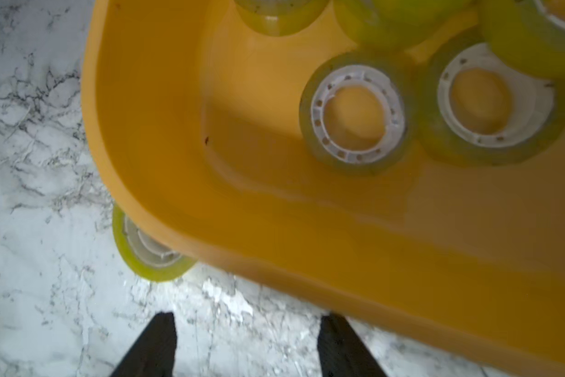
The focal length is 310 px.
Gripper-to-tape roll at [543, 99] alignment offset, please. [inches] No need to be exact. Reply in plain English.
4 inches to the right and 2 inches up, then it's aligned.

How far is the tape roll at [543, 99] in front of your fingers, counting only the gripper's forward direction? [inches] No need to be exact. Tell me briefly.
Roughly 2 inches.

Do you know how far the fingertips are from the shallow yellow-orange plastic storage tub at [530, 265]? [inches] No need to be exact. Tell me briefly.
The gap is 5 inches.

